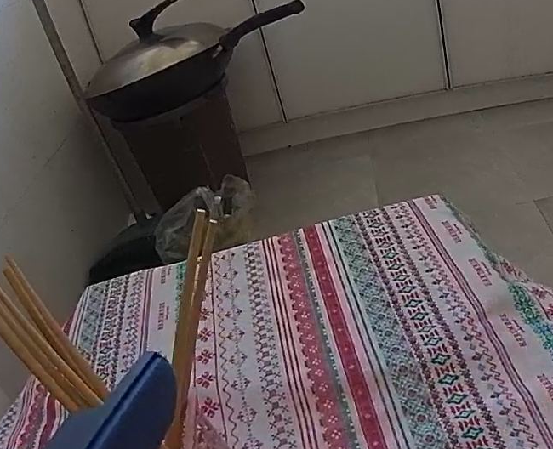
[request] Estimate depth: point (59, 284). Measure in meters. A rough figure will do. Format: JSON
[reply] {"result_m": 0.92}
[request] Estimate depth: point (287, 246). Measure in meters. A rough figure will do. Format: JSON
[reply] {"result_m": 0.57}
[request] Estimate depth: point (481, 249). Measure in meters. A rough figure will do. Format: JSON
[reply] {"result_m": 0.47}
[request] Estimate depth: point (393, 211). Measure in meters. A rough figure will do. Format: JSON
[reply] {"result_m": 0.57}
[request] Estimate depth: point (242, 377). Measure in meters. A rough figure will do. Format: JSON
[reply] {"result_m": 0.44}
